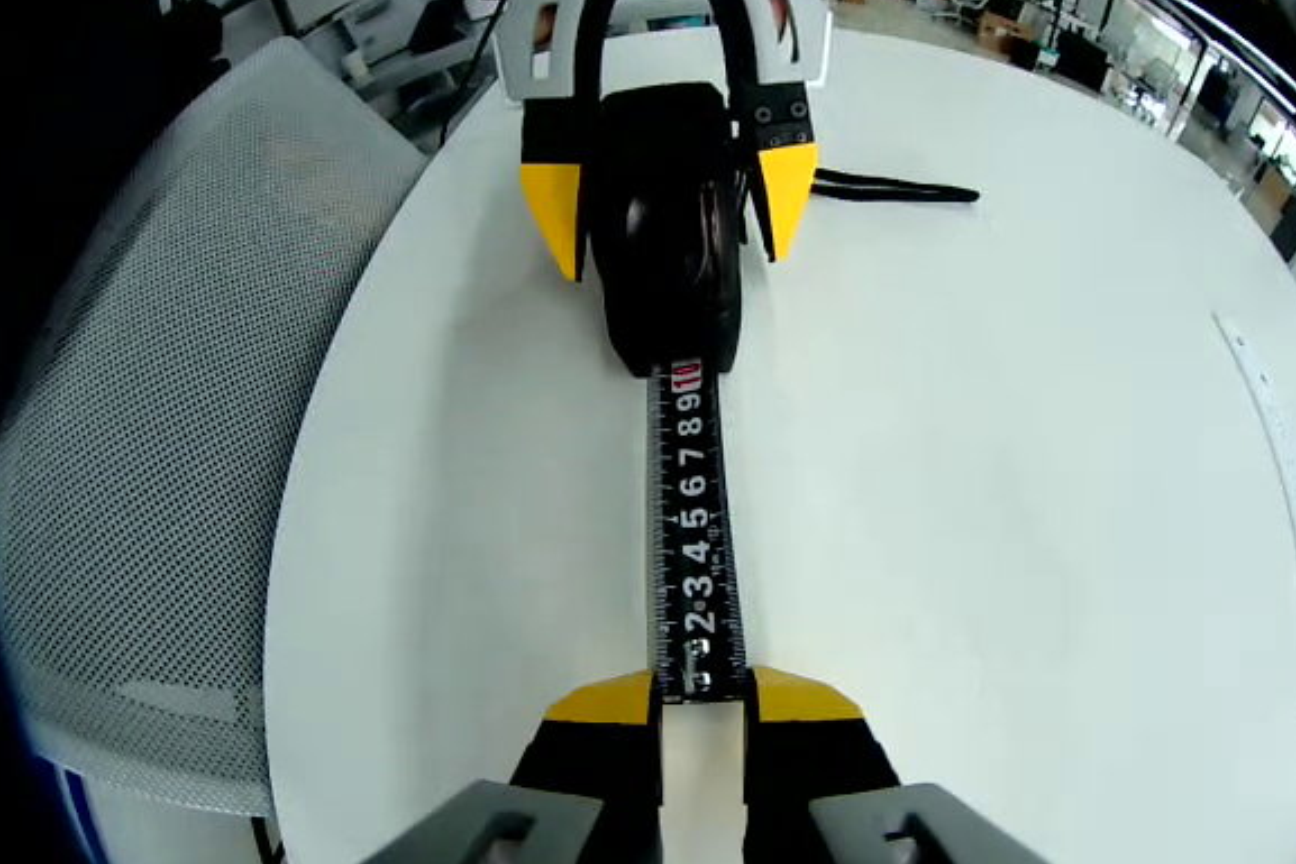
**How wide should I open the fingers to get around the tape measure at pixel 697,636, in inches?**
0.9 inches

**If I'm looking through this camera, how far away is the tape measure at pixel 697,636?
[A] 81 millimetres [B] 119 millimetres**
[B] 119 millimetres

